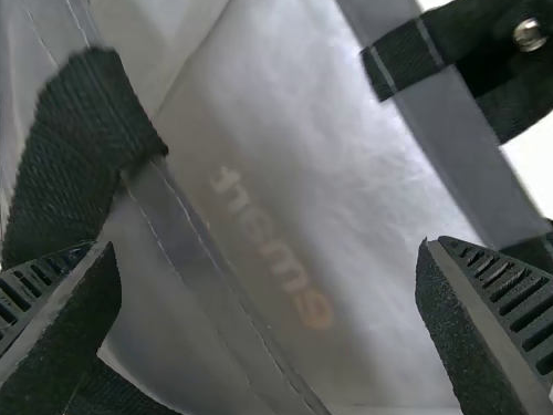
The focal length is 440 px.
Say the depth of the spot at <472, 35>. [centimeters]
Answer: 18.4 cm.
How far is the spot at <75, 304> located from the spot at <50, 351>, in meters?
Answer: Around 0.013 m, point to point.
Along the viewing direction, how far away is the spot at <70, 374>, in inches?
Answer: Close to 3.5 in.
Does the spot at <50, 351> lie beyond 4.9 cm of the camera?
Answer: yes
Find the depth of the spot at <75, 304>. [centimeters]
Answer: 9.3 cm, roughly.
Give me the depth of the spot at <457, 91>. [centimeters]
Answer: 19.8 cm.
